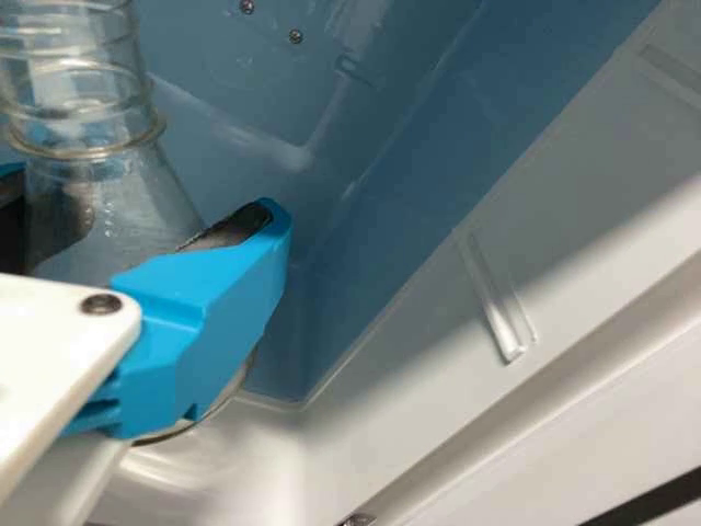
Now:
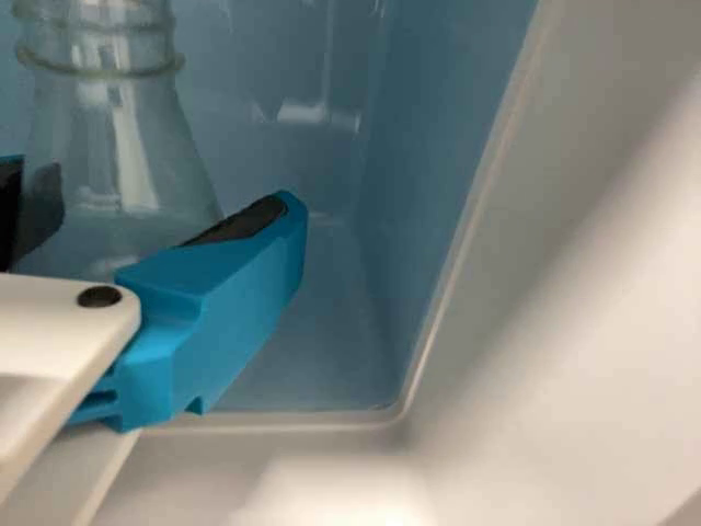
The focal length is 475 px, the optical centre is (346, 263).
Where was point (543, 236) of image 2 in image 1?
[402, 336]
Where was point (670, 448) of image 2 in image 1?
[419, 426]
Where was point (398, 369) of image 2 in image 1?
[307, 381]
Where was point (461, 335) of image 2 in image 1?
[353, 370]
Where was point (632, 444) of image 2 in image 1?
[409, 424]
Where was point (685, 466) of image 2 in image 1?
[421, 432]
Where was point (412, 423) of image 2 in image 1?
[309, 413]
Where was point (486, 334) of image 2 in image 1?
[366, 373]
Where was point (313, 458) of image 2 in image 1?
[247, 421]
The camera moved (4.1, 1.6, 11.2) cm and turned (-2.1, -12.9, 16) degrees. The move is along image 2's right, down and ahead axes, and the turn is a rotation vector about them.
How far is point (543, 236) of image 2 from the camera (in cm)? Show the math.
In image 1: (402, 336)
Lens distortion: small
Corrected for the turn = (402, 336) rotated by (2.1, 12.9, -16) degrees = (530, 288)
Disparity in y = 288 − 236 = 52 px
Pixels from centre = 288 − 263 = 25 px
Depth = (focal length × move down − pixels from centre × move ahead) / disparity = (475 × 1.6 − 25 × 11.2) / 52 = (760 − 280) / 52 = 480 / 52 = 9.2 cm
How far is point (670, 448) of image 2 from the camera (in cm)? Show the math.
In image 1: (419, 426)
Lens distortion: small
Corrected for the turn = (419, 426) rotated by (2.1, 12.9, -16) degrees = (575, 375)
Disparity in x = 575 − 670 = -95 px
Pixels from centre = 575 − 346 = 229 px
Depth = (focal length × move right − pixels from centre × move ahead) / disparity = (475 × 4.1 − 229 × 11.2) / (-95) = (1947.5 − 2564.8) / (-95) = -617.3 / (-95) = 6.5 cm
